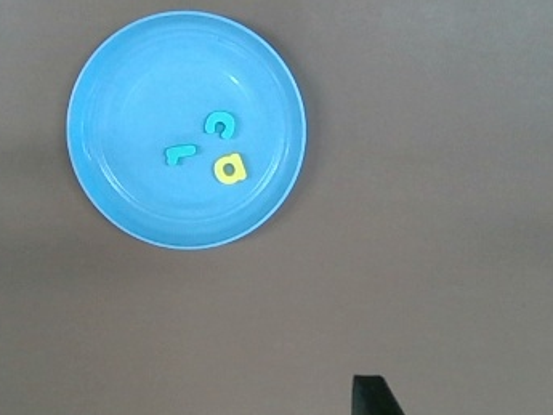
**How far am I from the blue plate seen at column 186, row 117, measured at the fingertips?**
37 centimeters

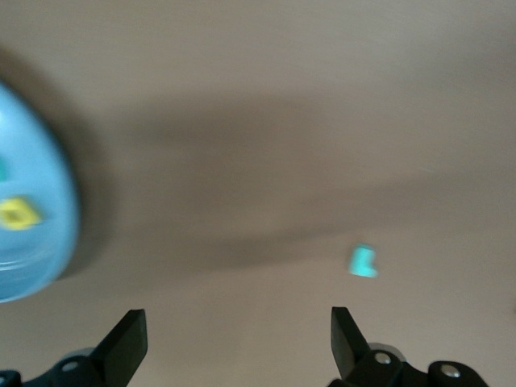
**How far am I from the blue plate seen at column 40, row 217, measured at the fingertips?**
18 centimeters

